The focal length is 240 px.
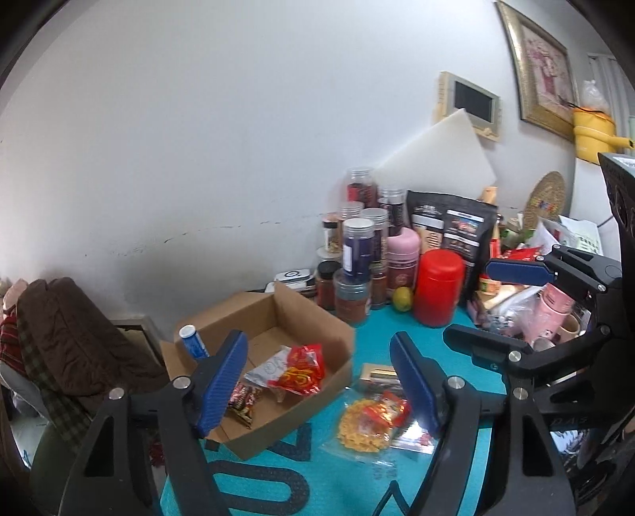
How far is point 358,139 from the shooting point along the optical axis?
20.96 inches

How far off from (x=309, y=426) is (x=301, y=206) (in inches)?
19.55

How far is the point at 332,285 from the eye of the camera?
0.56m

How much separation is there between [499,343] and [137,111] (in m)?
0.82

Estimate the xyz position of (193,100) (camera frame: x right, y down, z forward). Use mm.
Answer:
(-308, -423, 446)

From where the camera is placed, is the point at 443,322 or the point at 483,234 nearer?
the point at 483,234

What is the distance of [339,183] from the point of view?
1.924 ft

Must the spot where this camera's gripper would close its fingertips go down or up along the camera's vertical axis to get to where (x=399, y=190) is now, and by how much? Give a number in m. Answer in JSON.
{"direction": "up", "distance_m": 0.205}

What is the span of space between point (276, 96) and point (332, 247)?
0.41 meters

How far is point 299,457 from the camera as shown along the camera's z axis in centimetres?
28.0

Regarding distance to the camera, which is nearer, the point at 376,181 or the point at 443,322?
the point at 443,322

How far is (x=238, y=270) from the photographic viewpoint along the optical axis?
2.251 feet

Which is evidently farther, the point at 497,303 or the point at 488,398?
the point at 497,303

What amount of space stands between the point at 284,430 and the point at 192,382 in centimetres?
29.9

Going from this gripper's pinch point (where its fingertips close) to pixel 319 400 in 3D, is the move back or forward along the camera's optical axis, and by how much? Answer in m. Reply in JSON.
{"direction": "forward", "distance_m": 0.193}

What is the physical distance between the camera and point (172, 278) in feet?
2.24

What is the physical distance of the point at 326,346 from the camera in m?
0.41

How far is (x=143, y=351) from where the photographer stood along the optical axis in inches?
30.68

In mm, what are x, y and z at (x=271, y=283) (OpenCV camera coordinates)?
(-125, 42, 675)

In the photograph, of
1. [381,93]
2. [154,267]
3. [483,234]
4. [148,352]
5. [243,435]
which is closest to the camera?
[243,435]

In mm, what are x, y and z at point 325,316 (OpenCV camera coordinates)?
(15, 78, 392)

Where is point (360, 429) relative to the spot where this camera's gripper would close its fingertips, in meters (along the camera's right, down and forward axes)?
(0.064, 0.197, 0.161)

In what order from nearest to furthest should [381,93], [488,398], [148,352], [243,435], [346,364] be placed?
[488,398]
[243,435]
[346,364]
[381,93]
[148,352]

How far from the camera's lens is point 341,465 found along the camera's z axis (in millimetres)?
263

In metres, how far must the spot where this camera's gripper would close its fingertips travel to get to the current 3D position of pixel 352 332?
0.24

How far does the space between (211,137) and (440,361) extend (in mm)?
720

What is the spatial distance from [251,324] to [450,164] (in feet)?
2.08
